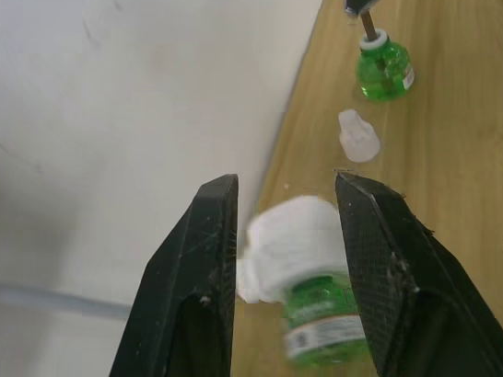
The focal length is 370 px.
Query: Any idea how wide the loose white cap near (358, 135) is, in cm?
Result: ~2.7 cm
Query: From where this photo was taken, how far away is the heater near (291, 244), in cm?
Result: ~21.6 cm
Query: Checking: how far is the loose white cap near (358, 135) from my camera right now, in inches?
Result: ~11.0 in
